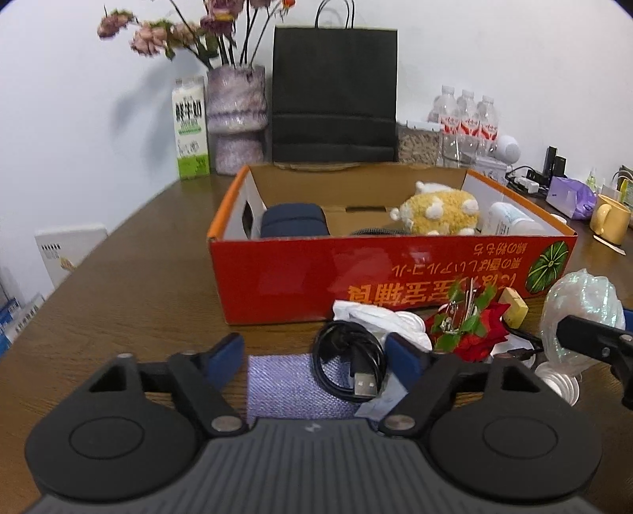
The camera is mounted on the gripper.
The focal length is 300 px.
The distance between the lens and pixel <557, 283> is 13.5 cm.
Seen from the camera, of pixel <428, 74> and pixel <245, 370> the further one is pixel <428, 74>.
The estimated depth of pixel <268, 105> from the camera is 58.2 cm.
